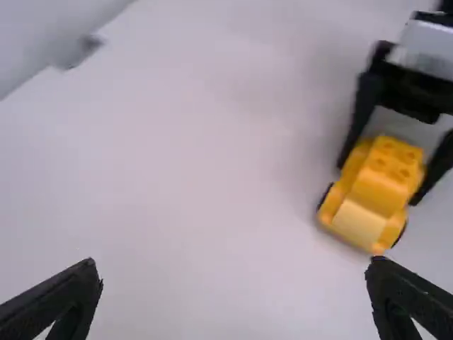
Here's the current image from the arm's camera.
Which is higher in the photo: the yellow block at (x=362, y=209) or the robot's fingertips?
the yellow block at (x=362, y=209)
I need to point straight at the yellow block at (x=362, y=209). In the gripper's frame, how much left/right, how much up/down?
right 0.093 m, then down 0.037 m
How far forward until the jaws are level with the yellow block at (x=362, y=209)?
0.095 m
